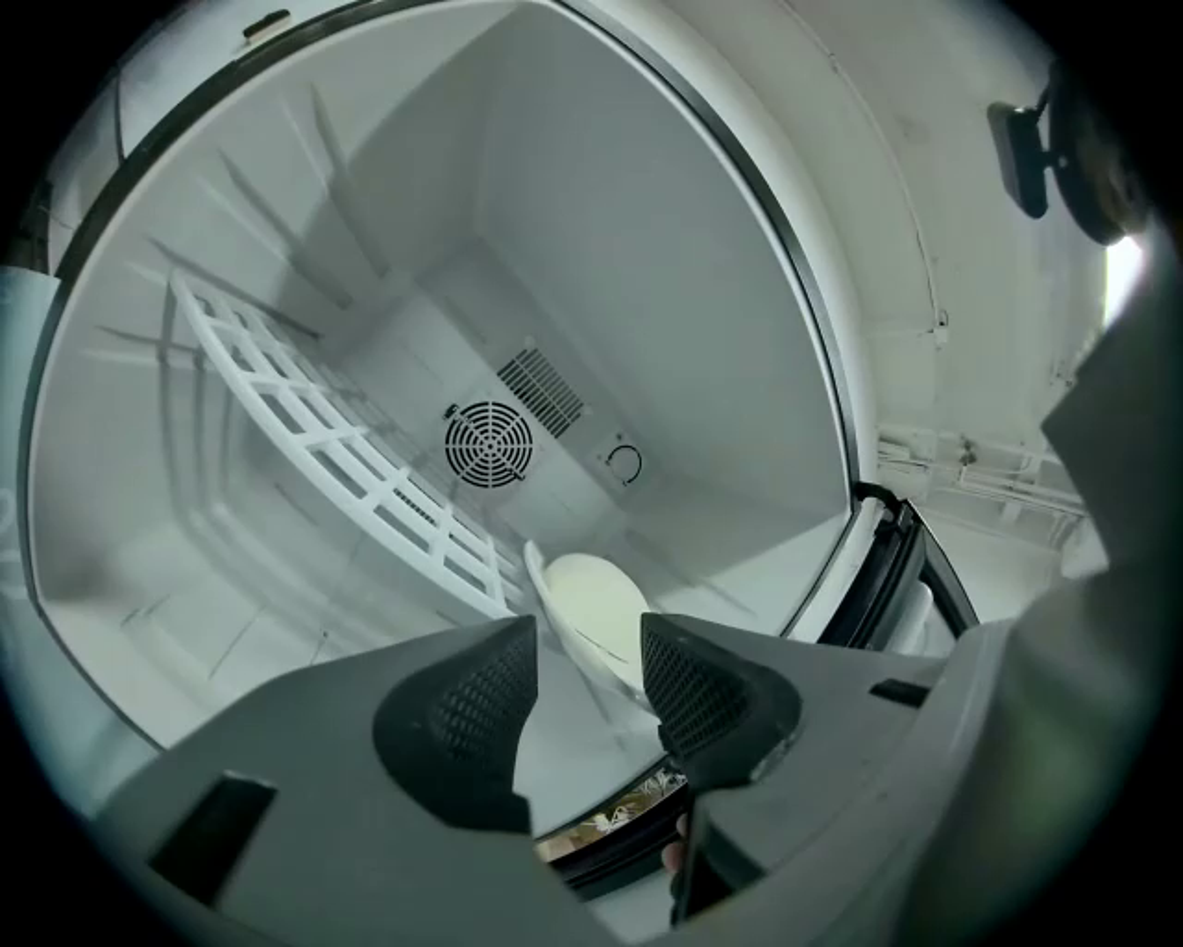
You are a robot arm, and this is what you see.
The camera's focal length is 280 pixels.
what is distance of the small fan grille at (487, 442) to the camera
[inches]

Approximately 9.5 in

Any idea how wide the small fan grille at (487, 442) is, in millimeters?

Approximately 80 mm

